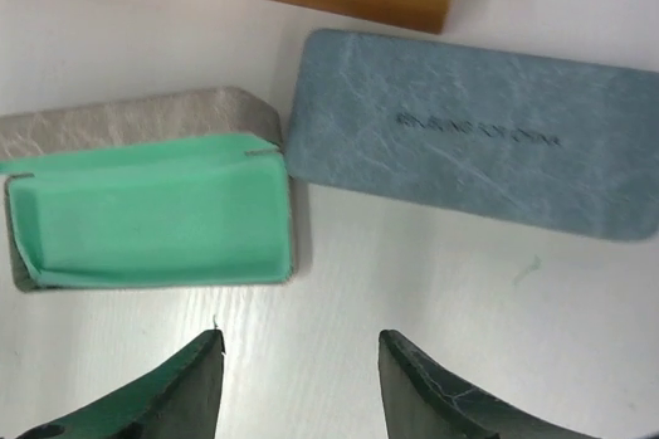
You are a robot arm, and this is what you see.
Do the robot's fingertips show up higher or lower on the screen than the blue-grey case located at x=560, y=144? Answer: In the camera image, the robot's fingertips appear lower than the blue-grey case located at x=560, y=144.
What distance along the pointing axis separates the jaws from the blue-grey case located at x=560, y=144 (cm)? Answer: About 8.6 cm.
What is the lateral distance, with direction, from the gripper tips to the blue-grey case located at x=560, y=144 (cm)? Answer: 10.4 cm to the right to line up with the blue-grey case located at x=560, y=144.
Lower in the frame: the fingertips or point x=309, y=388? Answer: In the frame, point x=309, y=388 appears lower than the fingertips.
